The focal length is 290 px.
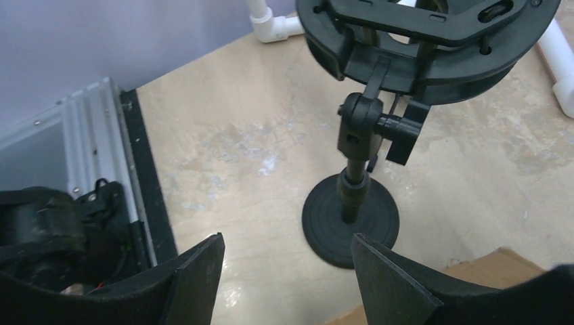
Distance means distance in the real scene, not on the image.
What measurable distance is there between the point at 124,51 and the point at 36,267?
34.7cm

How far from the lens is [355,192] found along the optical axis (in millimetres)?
210

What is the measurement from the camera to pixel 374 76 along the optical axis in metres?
0.130

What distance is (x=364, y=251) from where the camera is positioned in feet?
0.397

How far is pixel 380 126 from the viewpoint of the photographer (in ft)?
0.409

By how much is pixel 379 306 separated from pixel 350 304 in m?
0.232

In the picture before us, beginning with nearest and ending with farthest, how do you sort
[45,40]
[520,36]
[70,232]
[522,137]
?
[520,36]
[70,232]
[522,137]
[45,40]

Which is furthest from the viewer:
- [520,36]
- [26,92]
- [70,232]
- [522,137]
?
[26,92]

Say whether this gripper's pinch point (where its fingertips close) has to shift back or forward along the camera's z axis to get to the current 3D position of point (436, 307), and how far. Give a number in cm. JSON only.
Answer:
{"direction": "back", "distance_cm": 8.3}

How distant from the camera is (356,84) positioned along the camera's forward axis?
409 millimetres

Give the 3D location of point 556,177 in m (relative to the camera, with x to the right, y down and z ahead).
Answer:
(0.290, 0.013, 0.320)

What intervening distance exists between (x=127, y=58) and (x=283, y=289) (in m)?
0.433

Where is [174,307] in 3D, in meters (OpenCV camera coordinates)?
(-0.033, 0.039, 0.081)

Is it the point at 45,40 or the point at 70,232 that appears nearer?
the point at 70,232

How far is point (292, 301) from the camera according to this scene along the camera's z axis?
0.320 metres

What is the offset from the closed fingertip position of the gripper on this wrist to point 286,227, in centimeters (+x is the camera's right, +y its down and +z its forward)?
(-0.4, 3.8, 20.6)

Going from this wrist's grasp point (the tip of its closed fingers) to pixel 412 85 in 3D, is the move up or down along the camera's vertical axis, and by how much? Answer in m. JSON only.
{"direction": "up", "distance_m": 0.071}

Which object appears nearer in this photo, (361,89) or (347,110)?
(347,110)

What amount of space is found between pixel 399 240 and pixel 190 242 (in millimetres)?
249

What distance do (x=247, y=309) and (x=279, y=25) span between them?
0.387 meters

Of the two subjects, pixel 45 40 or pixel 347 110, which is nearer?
pixel 347 110

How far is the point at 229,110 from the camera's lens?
0.432 meters

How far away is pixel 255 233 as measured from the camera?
35.6cm

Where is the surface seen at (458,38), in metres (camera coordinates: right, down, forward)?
(0.061, -0.047, 0.107)

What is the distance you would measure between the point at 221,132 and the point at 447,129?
299mm

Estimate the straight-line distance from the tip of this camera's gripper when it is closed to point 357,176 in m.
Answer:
0.070

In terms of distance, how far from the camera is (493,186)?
0.328 metres
